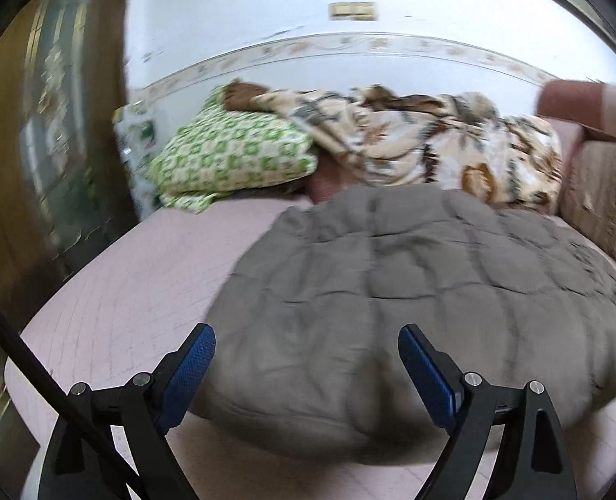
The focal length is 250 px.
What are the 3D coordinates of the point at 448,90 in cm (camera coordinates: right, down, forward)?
(52.6, -60.2, 69.6)

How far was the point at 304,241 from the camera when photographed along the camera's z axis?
27.8 cm

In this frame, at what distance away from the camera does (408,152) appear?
57.9cm

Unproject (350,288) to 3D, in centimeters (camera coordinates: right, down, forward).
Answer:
(3.2, 2.9, 18.9)

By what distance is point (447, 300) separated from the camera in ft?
0.488

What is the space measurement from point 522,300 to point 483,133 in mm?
735

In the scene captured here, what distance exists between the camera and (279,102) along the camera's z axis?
23.04 inches

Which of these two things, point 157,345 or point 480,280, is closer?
point 480,280

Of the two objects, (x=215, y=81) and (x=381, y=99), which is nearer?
(x=381, y=99)

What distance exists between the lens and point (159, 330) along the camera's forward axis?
0.270 m

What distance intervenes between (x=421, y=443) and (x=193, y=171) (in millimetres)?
725

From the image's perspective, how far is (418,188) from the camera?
27.1 centimetres

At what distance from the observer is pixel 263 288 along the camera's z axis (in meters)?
0.209

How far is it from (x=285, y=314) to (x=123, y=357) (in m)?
0.227

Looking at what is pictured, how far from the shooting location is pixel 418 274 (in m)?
0.178

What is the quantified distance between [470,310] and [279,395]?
5.20 inches

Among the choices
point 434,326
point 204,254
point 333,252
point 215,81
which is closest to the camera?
point 434,326
